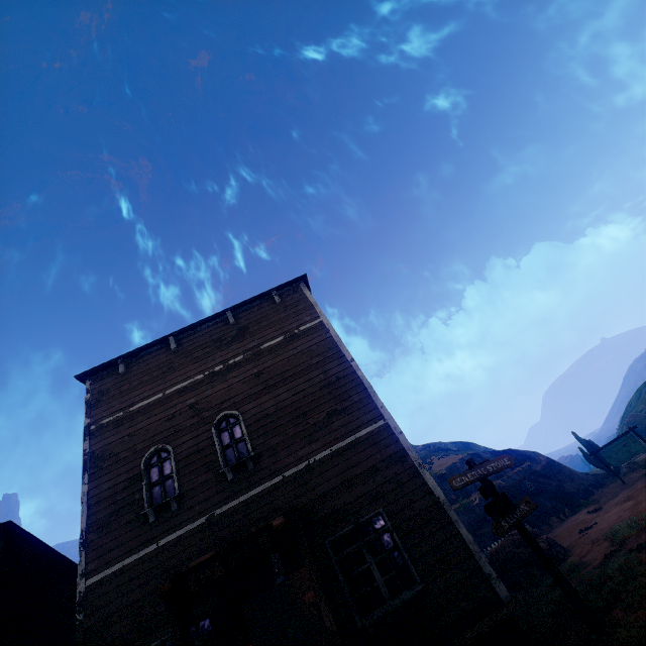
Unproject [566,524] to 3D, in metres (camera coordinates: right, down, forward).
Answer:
(12.95, 10.70, 17.16)

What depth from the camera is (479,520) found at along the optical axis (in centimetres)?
2114

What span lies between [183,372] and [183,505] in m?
3.94

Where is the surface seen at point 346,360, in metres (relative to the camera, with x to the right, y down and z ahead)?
(0.71, 1.14, 9.70)

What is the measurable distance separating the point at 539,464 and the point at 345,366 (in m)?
25.8

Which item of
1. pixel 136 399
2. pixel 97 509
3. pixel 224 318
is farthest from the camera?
pixel 224 318

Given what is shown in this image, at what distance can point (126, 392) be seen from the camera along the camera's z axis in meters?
10.3

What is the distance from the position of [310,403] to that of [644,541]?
9.59 meters

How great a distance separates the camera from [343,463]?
7.91m

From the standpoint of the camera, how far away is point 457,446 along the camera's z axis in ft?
153

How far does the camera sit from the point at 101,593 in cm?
703

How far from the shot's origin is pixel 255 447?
8500 mm

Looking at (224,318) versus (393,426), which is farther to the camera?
(224,318)

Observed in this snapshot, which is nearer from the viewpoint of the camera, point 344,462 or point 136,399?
point 344,462

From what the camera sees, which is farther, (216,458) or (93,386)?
(93,386)

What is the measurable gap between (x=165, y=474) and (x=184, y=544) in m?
6.23

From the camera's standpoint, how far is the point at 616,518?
12812mm

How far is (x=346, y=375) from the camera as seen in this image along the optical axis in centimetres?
941

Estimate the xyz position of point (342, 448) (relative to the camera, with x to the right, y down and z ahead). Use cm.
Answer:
(50, 316, 812)

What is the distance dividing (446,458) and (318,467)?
30198 millimetres

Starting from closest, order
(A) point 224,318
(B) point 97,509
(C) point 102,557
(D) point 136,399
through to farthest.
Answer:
1. (C) point 102,557
2. (B) point 97,509
3. (D) point 136,399
4. (A) point 224,318

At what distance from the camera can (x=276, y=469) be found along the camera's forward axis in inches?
317

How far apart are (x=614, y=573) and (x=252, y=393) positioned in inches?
381
